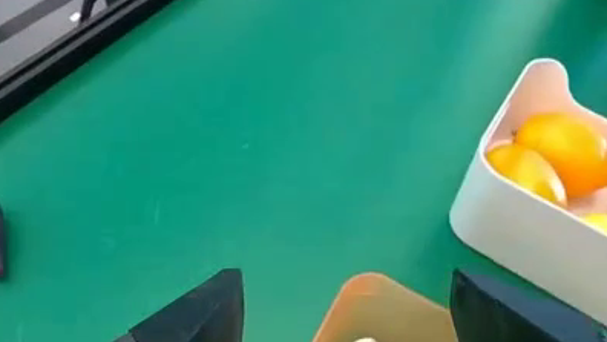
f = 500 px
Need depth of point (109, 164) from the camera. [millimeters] 371mm
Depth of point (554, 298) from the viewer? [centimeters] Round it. 34cm
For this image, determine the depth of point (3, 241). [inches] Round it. 12in
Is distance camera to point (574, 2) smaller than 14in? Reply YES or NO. NO
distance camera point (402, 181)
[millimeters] 392mm
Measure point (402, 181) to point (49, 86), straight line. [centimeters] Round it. 30cm
